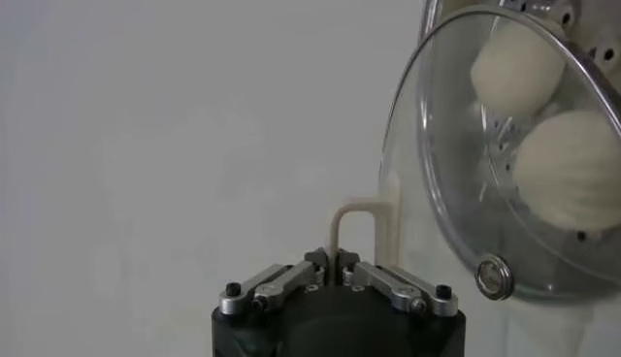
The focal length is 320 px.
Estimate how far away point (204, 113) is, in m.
0.472
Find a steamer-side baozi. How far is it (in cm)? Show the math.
Position in the image: (516, 71)
Edges: (481, 50), (550, 96)
Apparent span = sqrt((550 - 481)**2 + (96 - 50)**2) = 83 px
True span ~ 6.5 cm
Depth = focal length * true span / apparent span = 320 * 6.5 / 83 = 25.1 cm
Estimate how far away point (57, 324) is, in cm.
47.9
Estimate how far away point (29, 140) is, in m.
0.467
